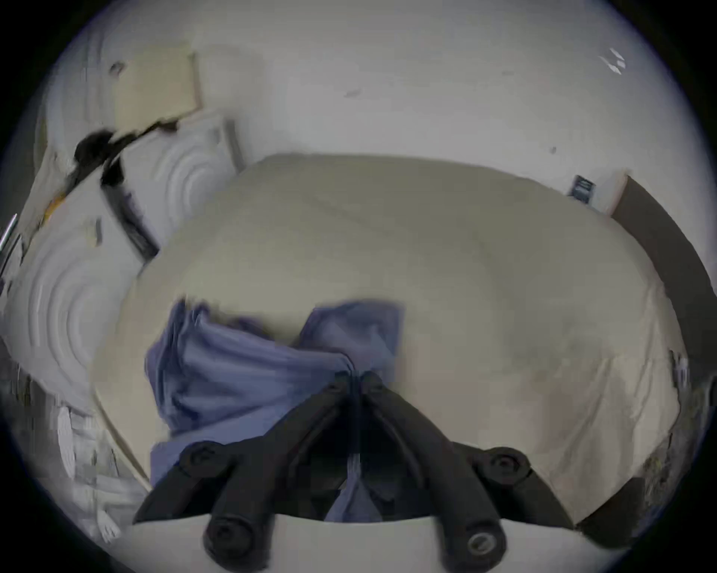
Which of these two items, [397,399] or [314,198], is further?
[314,198]

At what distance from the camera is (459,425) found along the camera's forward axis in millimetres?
186

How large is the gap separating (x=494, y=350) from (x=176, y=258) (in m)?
0.679

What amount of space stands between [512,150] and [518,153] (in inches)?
1.44

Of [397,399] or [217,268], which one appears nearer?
[397,399]

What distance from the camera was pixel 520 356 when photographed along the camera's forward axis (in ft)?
0.736

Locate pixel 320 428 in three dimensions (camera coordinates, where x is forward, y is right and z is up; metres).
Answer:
(0.066, -0.014, -0.052)

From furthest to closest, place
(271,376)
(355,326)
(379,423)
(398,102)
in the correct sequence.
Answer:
1. (398,102)
2. (355,326)
3. (271,376)
4. (379,423)

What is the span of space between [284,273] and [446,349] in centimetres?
27.0

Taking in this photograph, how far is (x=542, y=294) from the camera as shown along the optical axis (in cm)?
28.2

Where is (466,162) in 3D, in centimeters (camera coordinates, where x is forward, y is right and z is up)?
(77.0, 48.8, 56.6)

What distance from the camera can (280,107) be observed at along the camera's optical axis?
2.312 ft

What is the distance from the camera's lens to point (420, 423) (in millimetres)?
66

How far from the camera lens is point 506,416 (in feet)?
0.595

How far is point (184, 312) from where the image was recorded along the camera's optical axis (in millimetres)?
285

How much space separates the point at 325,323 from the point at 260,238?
265 mm

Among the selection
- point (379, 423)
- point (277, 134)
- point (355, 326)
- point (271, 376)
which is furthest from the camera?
point (277, 134)

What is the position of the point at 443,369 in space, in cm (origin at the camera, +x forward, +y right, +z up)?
(22.9, 10.1, -9.9)

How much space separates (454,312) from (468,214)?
11.23 inches

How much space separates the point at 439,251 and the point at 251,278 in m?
0.331

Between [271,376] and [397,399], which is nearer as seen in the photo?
[397,399]

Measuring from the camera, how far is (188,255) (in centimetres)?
40.1

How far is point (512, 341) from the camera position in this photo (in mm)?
239
